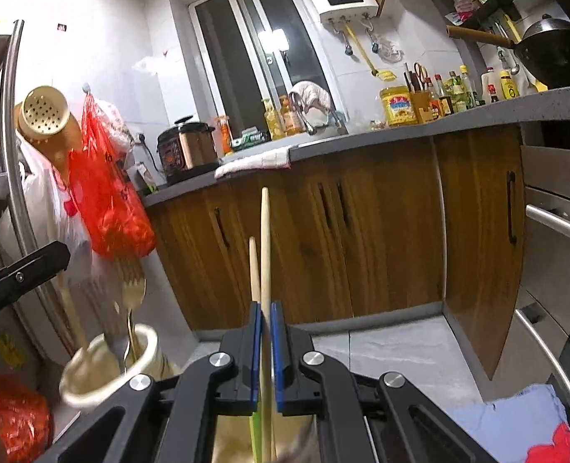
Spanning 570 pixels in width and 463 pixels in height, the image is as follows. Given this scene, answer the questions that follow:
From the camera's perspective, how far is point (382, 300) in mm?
957

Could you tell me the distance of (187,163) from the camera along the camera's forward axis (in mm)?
1034

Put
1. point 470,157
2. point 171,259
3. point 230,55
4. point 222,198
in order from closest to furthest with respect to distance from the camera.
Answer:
1. point 470,157
2. point 222,198
3. point 171,259
4. point 230,55

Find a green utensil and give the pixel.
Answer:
[253, 433]

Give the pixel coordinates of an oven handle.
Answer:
(558,225)

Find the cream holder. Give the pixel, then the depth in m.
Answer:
(111,371), 0.138 m

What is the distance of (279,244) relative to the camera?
0.962m

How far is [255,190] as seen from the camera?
3.012 ft

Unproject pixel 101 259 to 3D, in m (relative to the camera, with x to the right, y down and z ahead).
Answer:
(-0.643, 0.089, 0.728)

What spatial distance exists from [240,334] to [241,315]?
107.7 cm

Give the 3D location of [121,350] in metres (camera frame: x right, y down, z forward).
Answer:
(-0.119, 0.087, 0.145)

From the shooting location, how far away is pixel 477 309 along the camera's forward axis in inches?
23.21

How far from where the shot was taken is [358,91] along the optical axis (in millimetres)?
1217

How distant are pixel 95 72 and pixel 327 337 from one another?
1.643 m

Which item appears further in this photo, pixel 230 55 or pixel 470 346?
pixel 230 55

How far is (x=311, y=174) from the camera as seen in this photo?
2.852ft

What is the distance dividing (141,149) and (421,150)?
1.206 m

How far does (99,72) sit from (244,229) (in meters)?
1.054

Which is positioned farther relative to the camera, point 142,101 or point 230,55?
point 230,55

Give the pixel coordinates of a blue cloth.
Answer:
(516, 425)

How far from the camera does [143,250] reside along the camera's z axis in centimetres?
82.0

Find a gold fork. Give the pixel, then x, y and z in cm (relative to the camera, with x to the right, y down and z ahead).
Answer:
[133,292], at (-11.0, 4.3, 15.9)
